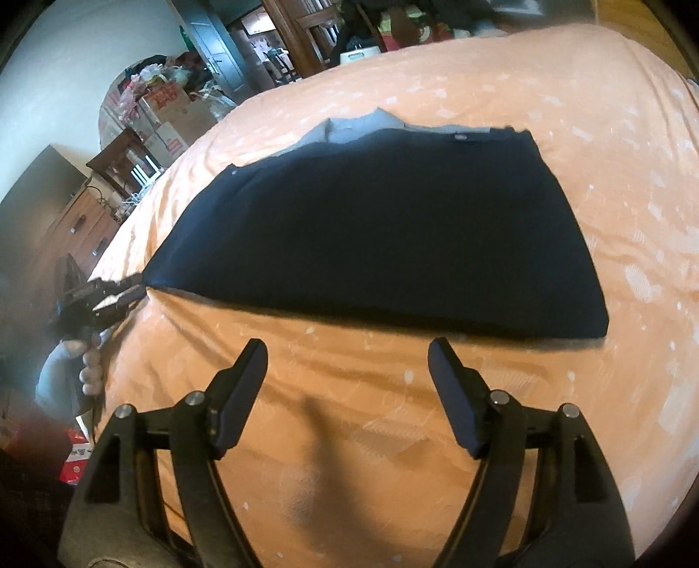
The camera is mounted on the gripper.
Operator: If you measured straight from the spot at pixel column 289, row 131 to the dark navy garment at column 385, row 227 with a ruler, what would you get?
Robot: Around 429 millimetres.
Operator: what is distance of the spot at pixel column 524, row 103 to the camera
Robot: Maybe 270 millimetres.
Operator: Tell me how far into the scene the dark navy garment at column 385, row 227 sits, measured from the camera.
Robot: 183 millimetres, roughly.
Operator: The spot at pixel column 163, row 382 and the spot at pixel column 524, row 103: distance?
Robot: About 582 millimetres.
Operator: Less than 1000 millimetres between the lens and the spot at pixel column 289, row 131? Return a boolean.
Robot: true
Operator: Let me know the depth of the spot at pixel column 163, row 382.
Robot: Looks like 204 millimetres.
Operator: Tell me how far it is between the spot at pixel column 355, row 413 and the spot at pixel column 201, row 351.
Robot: I get 157 millimetres.
